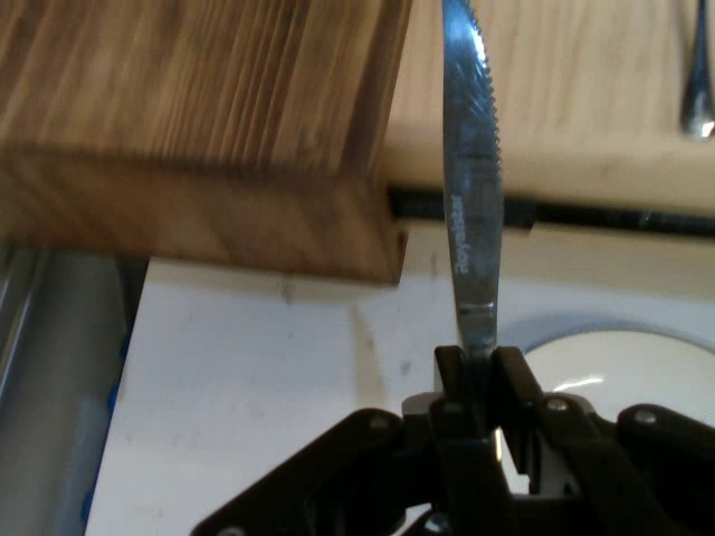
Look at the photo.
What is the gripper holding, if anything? It is holding a metal knife with a serrated edge.
Relative to the camera, is the wooden box at (201, 134) farther off than the blade at (470, 189)? Reply YES or NO. YES.
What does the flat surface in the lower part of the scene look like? It is a white surface with some brownish stains and marks.
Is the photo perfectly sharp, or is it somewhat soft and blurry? Somewhat soft and blurry
Can you tell how far the surface at (422, 45) is from the camera? (in centimetres) A rough figure will do. 47
How far is the surface at (432, 183) from where the picture was taken? (in centimetres) A rough figure will do. 37
Please compute the straight-line distance between the surface at (118, 242) and the blade at (470, 189). (in centimetres) A rough figure will do. 33
